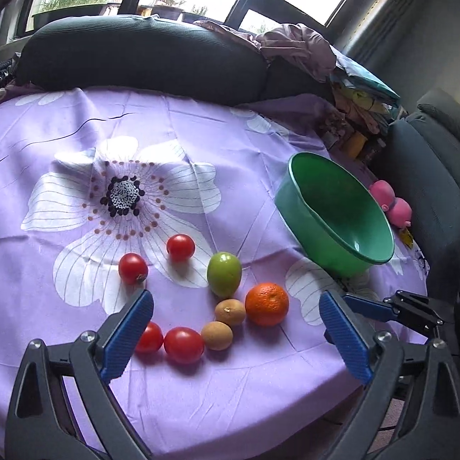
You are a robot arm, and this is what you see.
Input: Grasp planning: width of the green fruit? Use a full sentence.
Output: In reality, the green fruit is 3.4cm wide.
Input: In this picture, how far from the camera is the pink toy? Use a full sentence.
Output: The pink toy sits 54.7cm from the camera.
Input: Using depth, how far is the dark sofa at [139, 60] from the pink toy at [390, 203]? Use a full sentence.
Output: From the dark sofa to the pink toy it is 80.9cm.
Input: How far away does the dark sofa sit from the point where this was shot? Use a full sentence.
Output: From the viewpoint of this photo, the dark sofa is 37.0cm away.
